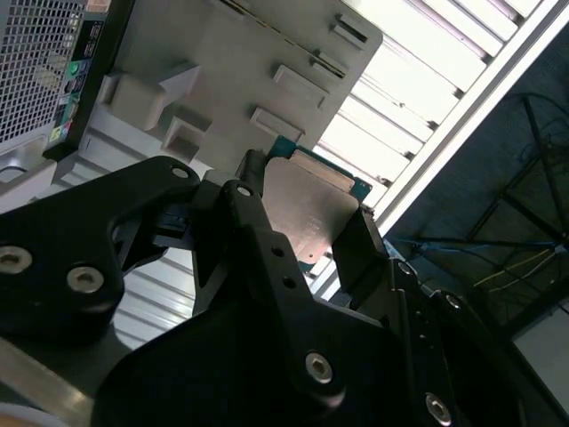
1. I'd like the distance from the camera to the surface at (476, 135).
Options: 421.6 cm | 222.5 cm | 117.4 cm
117.4 cm
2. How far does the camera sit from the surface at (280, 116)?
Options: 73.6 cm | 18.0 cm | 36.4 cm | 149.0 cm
36.4 cm
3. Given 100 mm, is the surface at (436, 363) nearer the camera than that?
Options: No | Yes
Yes
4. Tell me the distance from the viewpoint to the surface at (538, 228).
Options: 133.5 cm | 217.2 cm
133.5 cm
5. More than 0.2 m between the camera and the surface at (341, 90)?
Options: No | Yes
Yes
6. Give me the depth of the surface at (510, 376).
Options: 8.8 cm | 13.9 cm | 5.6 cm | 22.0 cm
8.8 cm
